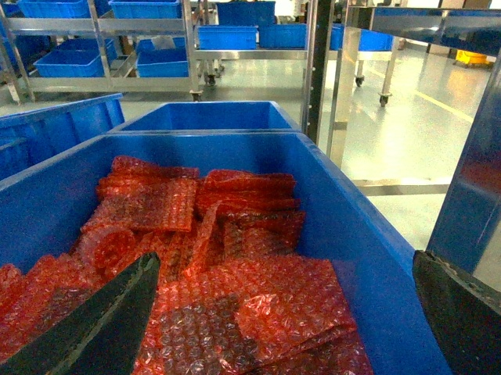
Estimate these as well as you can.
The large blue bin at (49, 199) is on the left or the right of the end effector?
Left

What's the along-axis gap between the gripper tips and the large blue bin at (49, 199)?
23.1 centimetres

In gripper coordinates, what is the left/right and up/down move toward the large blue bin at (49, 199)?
Left by 25.1 centimetres, then down by 11.6 centimetres

